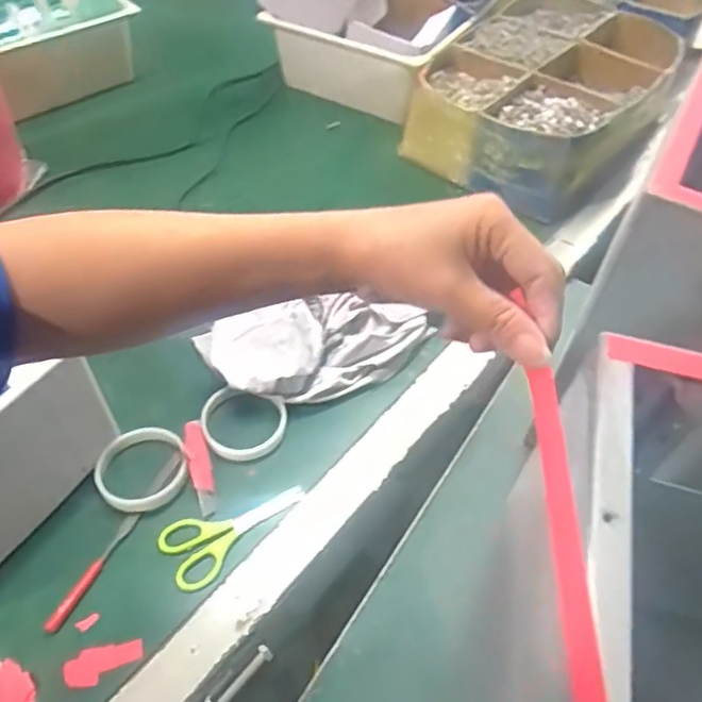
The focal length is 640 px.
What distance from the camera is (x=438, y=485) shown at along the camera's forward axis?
62.4 cm

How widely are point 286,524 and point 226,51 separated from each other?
0.862 meters

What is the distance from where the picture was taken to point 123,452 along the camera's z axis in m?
0.627

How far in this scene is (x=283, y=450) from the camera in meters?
0.628

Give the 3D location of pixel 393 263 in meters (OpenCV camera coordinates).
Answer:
(0.019, -0.040, 0.294)

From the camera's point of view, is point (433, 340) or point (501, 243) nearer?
point (501, 243)

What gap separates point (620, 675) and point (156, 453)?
0.493m

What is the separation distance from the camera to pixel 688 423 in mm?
358

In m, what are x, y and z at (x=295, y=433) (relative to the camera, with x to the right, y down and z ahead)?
(-0.056, 0.082, 0.640)

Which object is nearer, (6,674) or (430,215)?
(430,215)

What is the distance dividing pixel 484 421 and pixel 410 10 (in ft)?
2.303

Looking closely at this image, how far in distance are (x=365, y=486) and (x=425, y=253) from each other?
358 mm

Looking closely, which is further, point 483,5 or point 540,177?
point 483,5

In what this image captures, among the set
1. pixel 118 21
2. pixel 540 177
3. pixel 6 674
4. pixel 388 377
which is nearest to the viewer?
pixel 6 674

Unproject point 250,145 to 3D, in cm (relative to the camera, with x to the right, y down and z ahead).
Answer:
(-15.9, -32.6, 101.7)

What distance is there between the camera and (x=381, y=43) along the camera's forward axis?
96.2 centimetres

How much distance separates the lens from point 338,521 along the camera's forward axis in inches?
22.82

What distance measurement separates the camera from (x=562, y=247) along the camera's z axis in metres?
0.829

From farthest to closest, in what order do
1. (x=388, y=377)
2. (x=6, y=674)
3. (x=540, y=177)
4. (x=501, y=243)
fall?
1. (x=540, y=177)
2. (x=388, y=377)
3. (x=6, y=674)
4. (x=501, y=243)

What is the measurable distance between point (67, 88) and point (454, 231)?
102.1 cm

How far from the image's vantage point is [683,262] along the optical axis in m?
0.425

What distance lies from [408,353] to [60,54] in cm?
75.3

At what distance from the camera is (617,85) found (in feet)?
3.127
